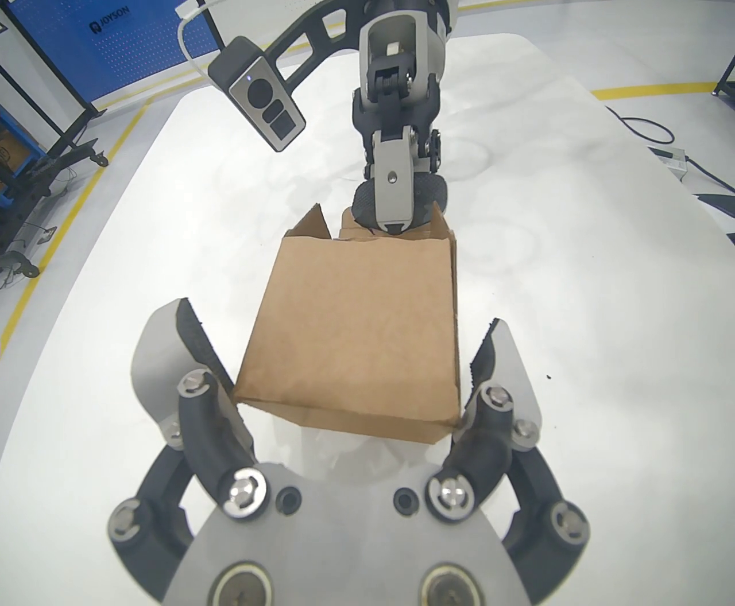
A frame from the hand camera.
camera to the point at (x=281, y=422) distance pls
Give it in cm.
Roughly 17.1 cm.
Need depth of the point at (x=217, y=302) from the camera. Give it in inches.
Approximately 8.9 in.
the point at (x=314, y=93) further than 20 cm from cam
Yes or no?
yes
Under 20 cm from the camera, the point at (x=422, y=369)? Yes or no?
yes
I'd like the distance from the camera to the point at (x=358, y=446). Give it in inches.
Looks like 6.2 in.
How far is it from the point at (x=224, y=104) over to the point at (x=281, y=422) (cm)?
Looks like 49.7 cm.
